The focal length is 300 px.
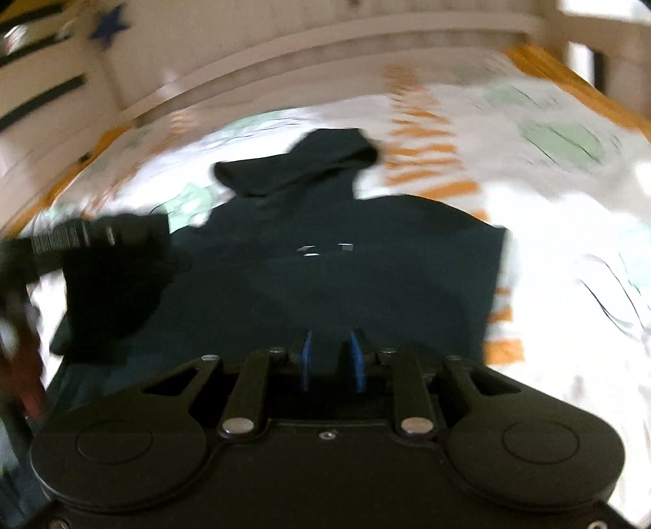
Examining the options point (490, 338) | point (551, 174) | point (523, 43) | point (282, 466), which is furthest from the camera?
point (523, 43)

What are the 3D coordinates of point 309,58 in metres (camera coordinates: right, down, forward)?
(-0.069, -0.729, 0.883)

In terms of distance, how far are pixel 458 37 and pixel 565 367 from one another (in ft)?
3.448

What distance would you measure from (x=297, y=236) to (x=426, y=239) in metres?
0.120

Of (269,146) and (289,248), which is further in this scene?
(269,146)

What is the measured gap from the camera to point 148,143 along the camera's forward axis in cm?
92.2

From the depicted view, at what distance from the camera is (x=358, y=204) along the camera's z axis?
0.286 m

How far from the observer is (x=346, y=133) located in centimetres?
38.9

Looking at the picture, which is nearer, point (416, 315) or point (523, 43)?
point (416, 315)

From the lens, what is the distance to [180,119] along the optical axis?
38.38 inches

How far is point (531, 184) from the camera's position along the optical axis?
0.243m

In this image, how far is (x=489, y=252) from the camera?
0.193 m

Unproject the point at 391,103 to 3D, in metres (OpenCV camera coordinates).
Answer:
(0.133, -0.346, 0.569)

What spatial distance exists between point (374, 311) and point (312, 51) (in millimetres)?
1033

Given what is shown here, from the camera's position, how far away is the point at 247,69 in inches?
36.72

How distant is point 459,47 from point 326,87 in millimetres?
484

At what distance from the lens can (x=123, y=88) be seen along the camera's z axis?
0.996 m

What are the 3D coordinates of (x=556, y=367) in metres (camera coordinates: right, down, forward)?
(0.133, 0.059, 0.132)

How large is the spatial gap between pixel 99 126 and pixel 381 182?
138.3cm

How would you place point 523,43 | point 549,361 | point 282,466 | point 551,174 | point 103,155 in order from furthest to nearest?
point 103,155 → point 523,43 → point 551,174 → point 549,361 → point 282,466

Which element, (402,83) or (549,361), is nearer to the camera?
(549,361)

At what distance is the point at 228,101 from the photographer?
3.180ft

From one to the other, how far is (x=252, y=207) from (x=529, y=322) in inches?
11.38
